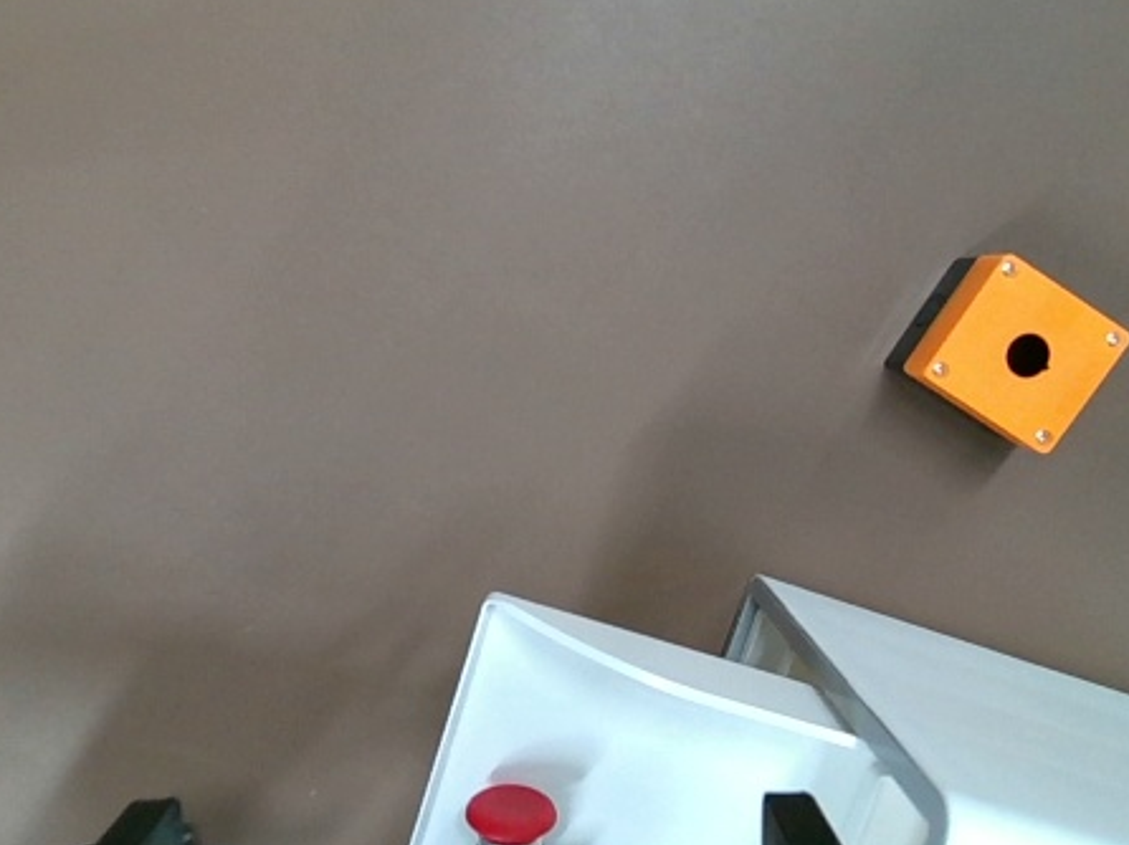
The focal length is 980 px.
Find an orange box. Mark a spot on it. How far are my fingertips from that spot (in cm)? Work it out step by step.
Where the fingertips would meet: at (472, 813), depth ≈ 16.4 cm
Orange box: at (1001, 340), depth ≈ 48.1 cm
Forward = object depth − fingertip depth = 48.1 − 16.4 = 31.7 cm
Right of the fingertips ≈ 23.9 cm
Down from the fingertips ≈ -11.7 cm
Total distance = √(forward² + right² + down²) = √(31.7² + 23.9² + (-11.7)²) = 41.4 cm
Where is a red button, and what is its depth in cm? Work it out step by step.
Pixel: (512, 818)
Opposite edges: (467, 815), (555, 815)
Size in pixels = 555 − 467 = 88 px
Actual size ≈ 3.7 cm
Depth = focal length × actual size ÷ size in pixels = 980 × 3.7 ÷ 88 = 41.2 cm
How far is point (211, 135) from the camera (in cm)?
53.3
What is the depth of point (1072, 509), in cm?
55.9
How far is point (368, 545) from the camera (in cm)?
57.2
